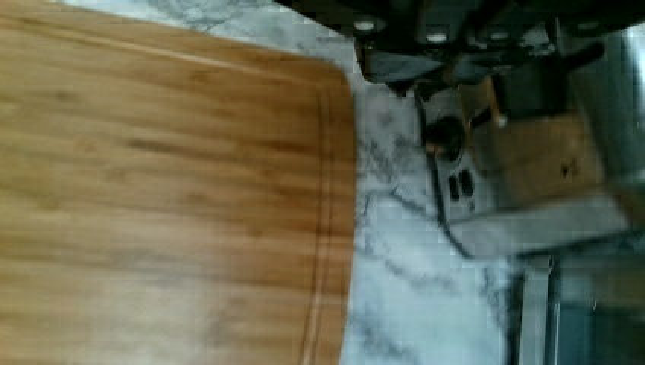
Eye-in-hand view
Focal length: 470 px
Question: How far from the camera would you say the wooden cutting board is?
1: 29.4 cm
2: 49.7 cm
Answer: 1

